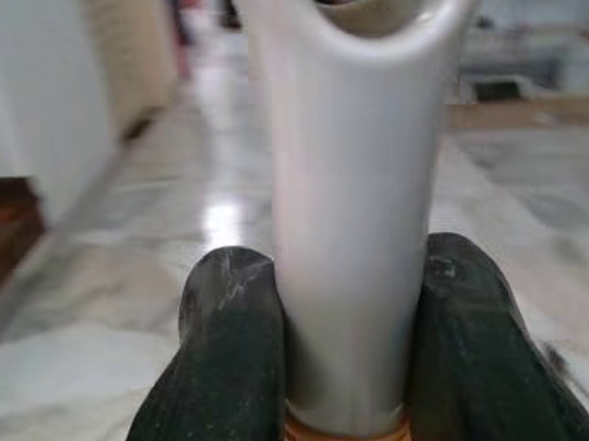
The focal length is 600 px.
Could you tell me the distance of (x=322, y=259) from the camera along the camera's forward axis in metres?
0.074

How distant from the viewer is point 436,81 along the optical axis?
0.064 metres

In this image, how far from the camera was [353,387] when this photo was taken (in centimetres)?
8.3

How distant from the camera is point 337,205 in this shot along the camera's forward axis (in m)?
0.070

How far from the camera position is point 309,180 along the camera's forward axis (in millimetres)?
70

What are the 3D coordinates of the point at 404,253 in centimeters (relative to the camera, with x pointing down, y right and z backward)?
(0.4, 1.4, -7.5)

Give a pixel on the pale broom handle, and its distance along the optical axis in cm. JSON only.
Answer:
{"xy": [353, 185], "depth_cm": 6.8}

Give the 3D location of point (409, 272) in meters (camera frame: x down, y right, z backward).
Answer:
(0.007, 0.015, -0.077)

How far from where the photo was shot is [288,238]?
0.254ft

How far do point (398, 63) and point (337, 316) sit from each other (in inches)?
1.26

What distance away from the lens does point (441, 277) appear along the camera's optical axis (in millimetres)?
86

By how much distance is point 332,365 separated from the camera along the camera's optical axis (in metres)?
0.080
